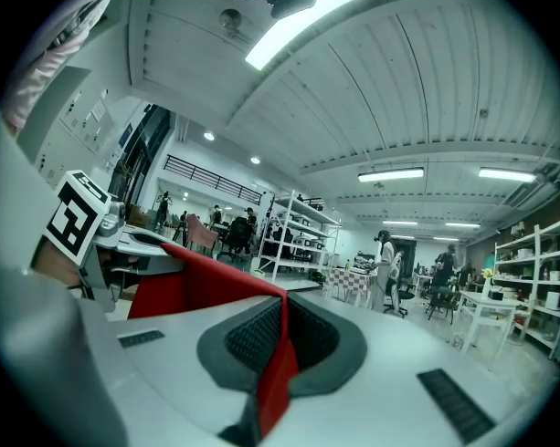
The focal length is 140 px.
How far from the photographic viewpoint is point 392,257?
1709 mm

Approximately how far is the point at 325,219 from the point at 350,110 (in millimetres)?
2577

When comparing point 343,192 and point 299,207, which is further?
point 343,192

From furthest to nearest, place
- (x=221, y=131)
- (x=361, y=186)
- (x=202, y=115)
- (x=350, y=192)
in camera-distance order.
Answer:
(x=350, y=192) > (x=361, y=186) > (x=221, y=131) > (x=202, y=115)

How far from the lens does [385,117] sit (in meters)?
1.308

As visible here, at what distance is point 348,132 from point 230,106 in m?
1.969

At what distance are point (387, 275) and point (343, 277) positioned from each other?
722 millimetres

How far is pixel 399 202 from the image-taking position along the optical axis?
3102 mm

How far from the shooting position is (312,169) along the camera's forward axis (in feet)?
10.148

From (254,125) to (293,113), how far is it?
2.605 ft

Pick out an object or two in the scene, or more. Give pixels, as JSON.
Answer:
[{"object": "cloth", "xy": [278, 371]}]

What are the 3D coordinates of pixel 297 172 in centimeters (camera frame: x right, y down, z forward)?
(44.1, -130.5, 338.1)

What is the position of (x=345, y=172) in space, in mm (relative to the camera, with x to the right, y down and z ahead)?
(1572, -1221, 2980)

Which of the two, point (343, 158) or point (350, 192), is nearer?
point (343, 158)

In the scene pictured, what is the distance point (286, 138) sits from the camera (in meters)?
2.372

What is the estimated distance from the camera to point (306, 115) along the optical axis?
1751 mm

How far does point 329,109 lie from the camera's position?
1550 mm

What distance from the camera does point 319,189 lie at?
4071 millimetres
